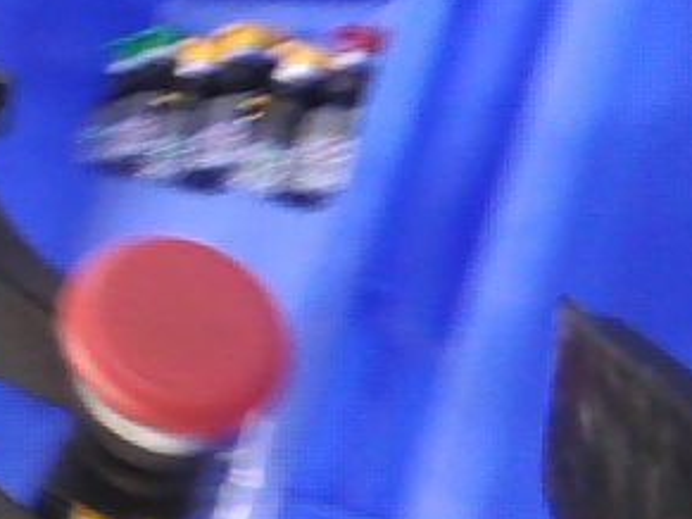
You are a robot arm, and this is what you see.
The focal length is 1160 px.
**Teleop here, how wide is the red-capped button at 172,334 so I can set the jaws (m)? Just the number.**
0.037

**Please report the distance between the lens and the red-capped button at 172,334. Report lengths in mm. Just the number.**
197

